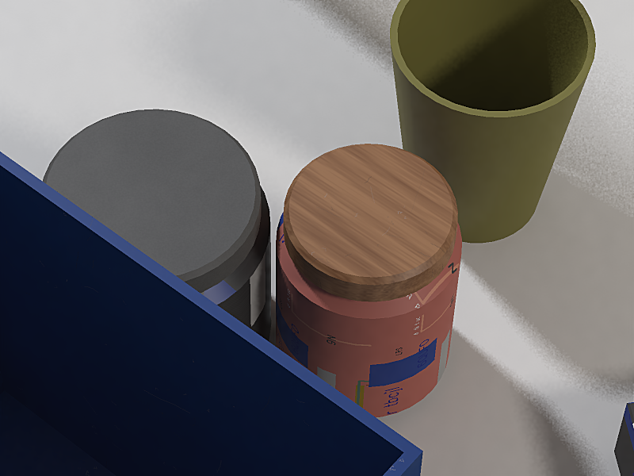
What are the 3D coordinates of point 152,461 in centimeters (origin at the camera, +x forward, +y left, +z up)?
(77.4, 6.1, -8.3)

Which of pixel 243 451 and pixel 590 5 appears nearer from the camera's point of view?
pixel 243 451

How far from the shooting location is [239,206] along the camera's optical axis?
773 millimetres

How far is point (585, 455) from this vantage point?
0.823 metres

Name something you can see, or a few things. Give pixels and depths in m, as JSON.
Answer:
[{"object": "jar", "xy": [368, 274], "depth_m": 0.753}]

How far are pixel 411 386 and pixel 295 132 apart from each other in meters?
0.151

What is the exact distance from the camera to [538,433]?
828 mm

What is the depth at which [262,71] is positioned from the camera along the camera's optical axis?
93.4 centimetres

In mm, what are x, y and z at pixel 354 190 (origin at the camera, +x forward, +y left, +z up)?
(775, -14, 18)

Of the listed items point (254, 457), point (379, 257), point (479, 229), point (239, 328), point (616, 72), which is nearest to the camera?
point (239, 328)

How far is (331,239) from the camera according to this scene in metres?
0.762

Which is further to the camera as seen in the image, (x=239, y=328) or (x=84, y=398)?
(x=84, y=398)

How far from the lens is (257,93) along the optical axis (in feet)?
3.040

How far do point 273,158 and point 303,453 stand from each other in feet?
0.824

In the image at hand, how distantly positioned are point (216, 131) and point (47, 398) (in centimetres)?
12.2

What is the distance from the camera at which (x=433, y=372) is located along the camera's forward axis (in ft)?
2.690

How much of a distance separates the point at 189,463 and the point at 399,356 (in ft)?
0.309

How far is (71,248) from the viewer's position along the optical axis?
2.277ft
